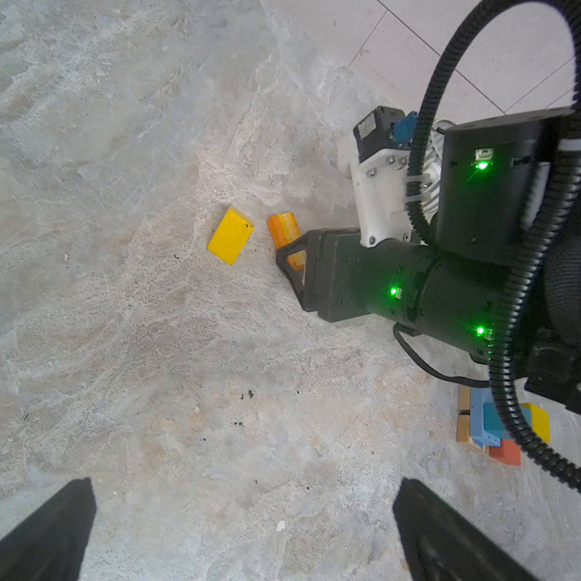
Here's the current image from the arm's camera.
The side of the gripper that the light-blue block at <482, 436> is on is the right.
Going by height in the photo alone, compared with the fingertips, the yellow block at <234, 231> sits higher.
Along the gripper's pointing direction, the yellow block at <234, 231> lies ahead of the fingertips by 0.241 metres.
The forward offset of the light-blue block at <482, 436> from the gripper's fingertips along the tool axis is 0.194 metres.
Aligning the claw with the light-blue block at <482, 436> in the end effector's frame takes 0.261 metres right and 0.188 metres down.
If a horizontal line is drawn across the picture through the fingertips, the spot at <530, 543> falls below it.
